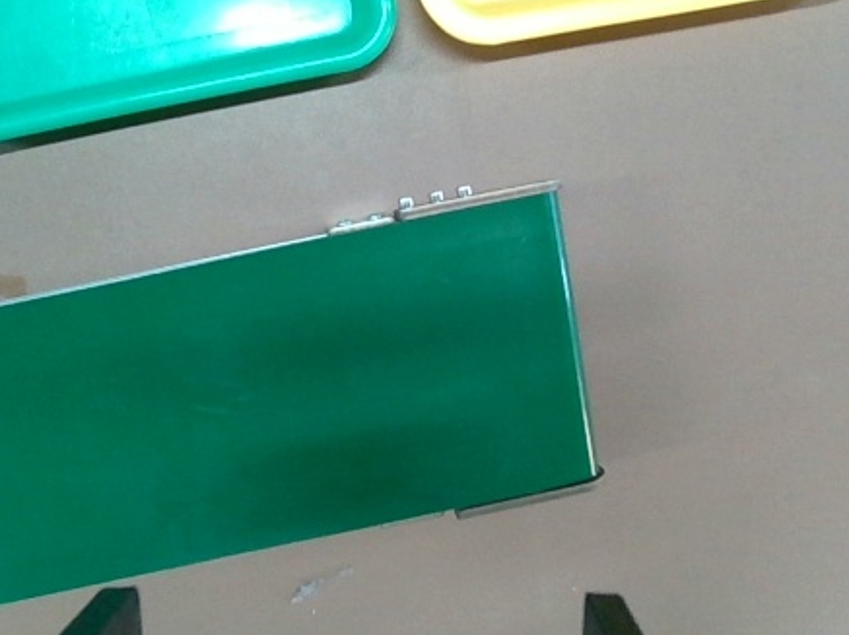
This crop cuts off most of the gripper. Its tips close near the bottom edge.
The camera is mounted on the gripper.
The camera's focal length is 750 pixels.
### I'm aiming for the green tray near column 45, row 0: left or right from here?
Left

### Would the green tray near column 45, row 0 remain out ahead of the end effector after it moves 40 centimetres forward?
No

